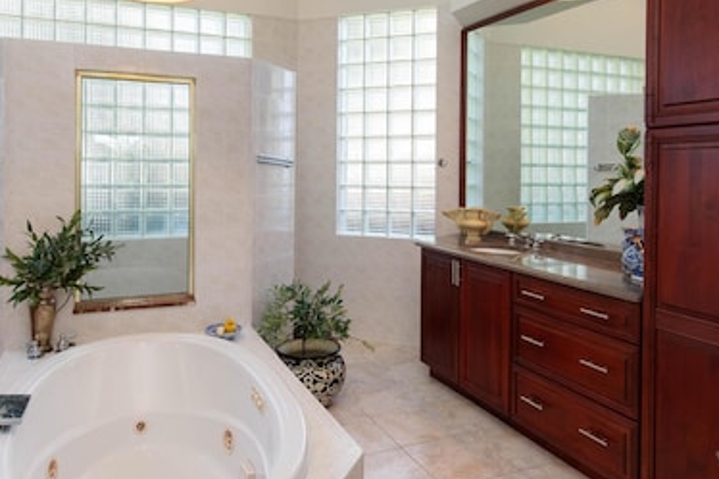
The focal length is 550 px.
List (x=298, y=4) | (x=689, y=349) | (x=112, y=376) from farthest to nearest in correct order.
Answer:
1. (x=298, y=4)
2. (x=112, y=376)
3. (x=689, y=349)

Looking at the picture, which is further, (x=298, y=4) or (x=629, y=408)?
(x=298, y=4)

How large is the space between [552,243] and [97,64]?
274cm

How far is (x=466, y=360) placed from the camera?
3.32 m

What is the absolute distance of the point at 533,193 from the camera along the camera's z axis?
338 cm

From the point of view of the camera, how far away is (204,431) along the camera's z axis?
268 cm

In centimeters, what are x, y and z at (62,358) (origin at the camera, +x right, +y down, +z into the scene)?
(-138, 54, 263)

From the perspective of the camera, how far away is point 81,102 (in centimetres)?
287

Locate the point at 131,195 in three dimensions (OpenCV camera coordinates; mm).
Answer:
(-1297, -261, 3106)

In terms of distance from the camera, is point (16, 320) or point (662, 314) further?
point (16, 320)

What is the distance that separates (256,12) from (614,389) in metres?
3.60

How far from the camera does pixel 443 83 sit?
4026 millimetres

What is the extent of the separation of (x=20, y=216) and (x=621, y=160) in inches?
120

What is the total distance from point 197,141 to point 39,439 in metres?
1.64

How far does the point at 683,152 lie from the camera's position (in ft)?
6.68

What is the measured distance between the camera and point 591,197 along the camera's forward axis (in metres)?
2.98

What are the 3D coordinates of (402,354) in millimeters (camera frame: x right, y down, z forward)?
(312, 824, 4216)

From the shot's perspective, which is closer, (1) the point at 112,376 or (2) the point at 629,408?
(2) the point at 629,408

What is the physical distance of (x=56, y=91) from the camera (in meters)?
2.79

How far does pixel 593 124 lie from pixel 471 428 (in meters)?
1.74

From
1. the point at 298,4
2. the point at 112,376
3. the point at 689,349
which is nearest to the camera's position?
the point at 689,349

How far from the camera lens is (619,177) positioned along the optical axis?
2612mm

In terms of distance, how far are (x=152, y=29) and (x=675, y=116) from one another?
11.7 feet
